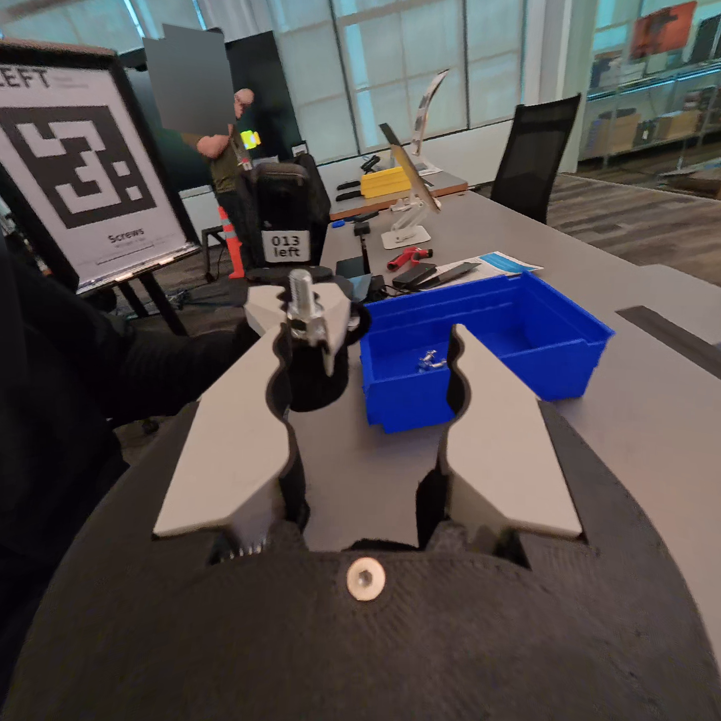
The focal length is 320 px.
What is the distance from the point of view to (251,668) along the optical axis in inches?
1.65

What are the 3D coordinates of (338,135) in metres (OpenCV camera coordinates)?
(-0.305, -3.105, 4.397)

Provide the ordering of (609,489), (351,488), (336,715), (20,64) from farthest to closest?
(20,64) → (351,488) → (609,489) → (336,715)

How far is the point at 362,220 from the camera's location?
5.216 feet

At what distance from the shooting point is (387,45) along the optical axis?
3898 millimetres

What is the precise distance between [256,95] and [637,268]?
139.49 inches

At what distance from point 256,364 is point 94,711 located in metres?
0.076

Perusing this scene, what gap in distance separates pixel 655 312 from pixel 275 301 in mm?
632

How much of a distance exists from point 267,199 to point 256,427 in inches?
9.28

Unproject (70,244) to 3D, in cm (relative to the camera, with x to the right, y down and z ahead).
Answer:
(-45.1, -18.2, 51.4)

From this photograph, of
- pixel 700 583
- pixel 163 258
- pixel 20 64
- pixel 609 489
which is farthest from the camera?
pixel 163 258

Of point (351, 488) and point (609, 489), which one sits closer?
point (609, 489)

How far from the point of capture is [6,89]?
17.10 inches

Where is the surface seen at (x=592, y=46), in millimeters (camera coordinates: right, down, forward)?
(2690, -3648, 3598)

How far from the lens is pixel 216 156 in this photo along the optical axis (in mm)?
2090

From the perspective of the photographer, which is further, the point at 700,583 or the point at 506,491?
the point at 700,583

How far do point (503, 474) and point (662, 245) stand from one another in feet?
9.817

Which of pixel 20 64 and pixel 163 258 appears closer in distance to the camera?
pixel 20 64

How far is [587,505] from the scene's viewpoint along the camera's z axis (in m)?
0.063

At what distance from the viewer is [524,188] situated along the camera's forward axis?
140.9 centimetres

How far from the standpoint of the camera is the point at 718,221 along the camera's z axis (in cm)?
221.6

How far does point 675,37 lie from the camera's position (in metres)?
3.461
